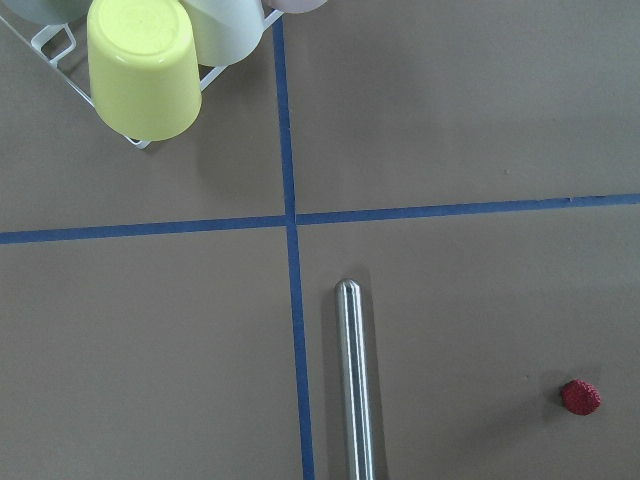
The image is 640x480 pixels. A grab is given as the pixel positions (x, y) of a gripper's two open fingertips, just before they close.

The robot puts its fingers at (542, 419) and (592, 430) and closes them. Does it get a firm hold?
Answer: No

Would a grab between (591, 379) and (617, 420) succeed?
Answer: No

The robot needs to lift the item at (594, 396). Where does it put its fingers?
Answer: [[559, 375], [584, 417]]

